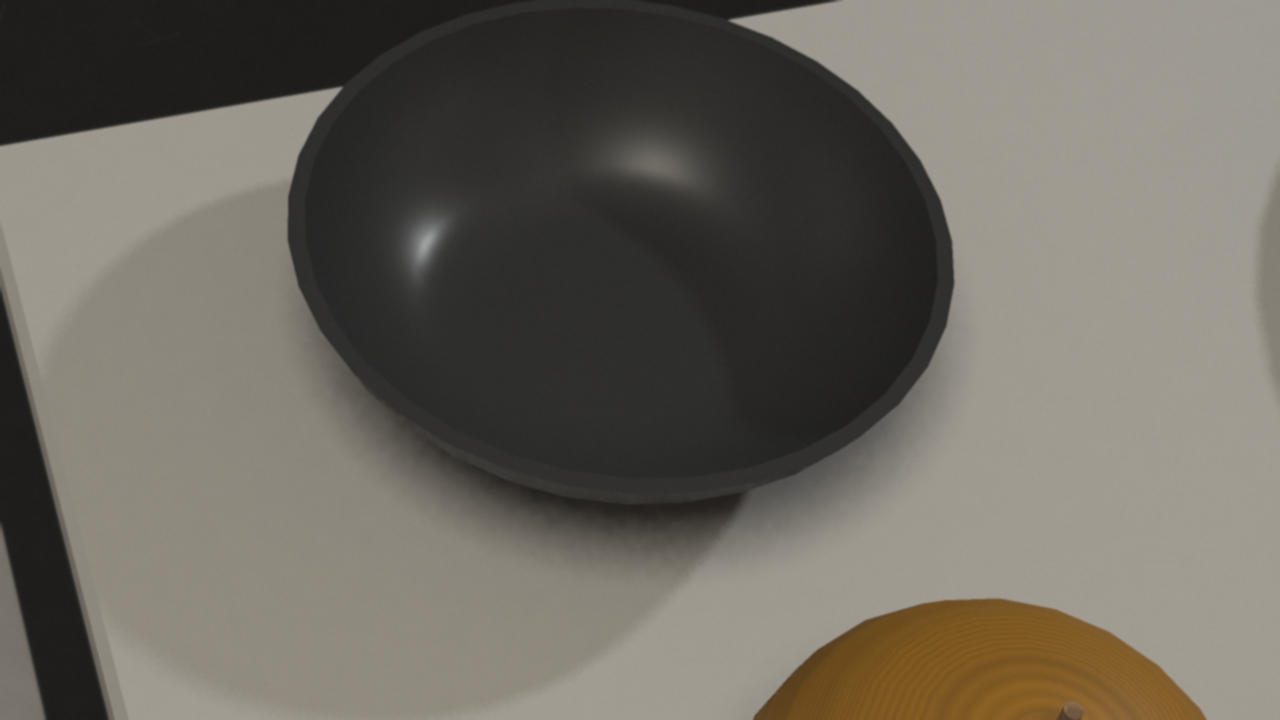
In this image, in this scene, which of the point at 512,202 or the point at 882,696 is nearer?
the point at 882,696

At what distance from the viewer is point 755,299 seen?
0.380 m

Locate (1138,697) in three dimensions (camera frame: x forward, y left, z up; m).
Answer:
(0.260, -0.066, -0.044)

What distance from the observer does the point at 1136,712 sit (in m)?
0.257

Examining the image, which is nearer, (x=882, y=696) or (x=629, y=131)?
(x=882, y=696)

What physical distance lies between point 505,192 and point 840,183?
2.57 inches

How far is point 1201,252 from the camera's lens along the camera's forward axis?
40.8cm

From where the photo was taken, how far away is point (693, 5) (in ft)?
1.961

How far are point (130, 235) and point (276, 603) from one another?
3.44 inches

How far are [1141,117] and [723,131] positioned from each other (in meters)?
0.102

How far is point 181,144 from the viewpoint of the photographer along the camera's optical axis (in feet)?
1.288

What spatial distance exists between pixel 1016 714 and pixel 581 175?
0.172m

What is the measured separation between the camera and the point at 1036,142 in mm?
423

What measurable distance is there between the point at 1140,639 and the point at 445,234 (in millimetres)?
148

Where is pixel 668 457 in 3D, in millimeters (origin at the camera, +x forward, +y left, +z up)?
(351, -5, -17)

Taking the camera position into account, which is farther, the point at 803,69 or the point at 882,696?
the point at 803,69

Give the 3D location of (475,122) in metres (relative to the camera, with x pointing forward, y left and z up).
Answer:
(0.385, 0.032, 0.046)

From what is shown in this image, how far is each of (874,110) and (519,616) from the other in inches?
4.72

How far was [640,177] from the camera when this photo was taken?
0.393 metres

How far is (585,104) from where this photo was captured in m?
0.392

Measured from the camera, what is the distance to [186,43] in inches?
21.10
